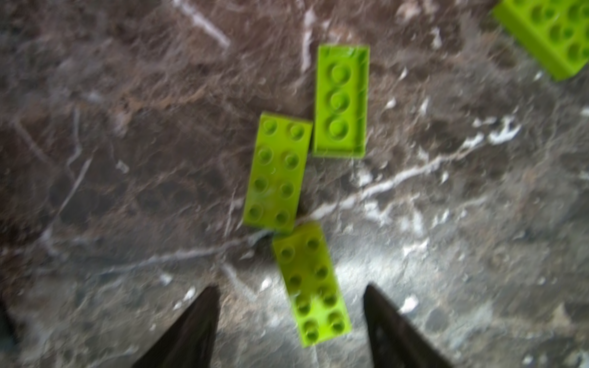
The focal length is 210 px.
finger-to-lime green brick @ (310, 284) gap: 3.5 cm
